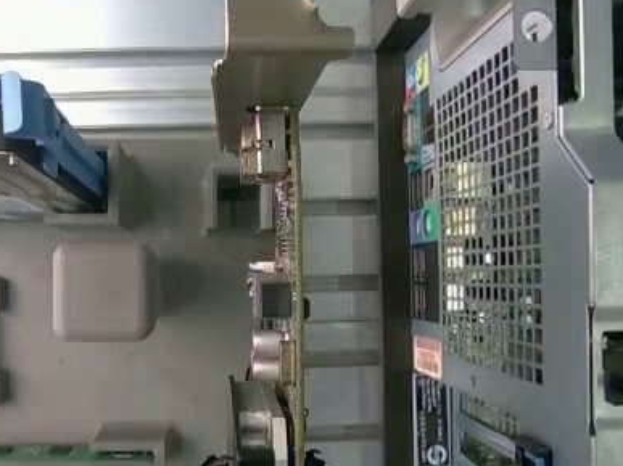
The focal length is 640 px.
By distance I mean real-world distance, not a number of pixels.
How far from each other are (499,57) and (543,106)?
0.042 metres

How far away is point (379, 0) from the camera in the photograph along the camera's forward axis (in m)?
0.334

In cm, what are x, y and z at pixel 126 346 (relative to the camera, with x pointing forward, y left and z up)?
(31.4, 9.5, -5.8)

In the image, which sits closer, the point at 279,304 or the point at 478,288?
the point at 279,304

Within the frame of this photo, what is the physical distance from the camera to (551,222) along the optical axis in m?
0.197

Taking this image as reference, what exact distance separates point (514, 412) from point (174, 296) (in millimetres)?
174

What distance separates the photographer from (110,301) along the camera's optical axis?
7.01 inches

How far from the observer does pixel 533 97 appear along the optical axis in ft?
0.690

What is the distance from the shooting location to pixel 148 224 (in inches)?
12.62

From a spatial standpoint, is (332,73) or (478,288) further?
(332,73)

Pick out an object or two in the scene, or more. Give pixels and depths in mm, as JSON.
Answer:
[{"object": "gpu", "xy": [277, 306], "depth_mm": 147}]

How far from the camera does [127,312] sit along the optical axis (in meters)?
0.178

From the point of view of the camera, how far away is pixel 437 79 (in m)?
0.292

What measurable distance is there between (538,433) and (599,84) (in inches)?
4.16

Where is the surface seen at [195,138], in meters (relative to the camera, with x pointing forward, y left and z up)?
(0.329, 0.060, 0.048)

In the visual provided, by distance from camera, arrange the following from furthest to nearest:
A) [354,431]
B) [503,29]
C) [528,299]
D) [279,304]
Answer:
[354,431]
[503,29]
[528,299]
[279,304]

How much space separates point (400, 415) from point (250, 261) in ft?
0.359

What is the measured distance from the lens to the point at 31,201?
0.826 ft
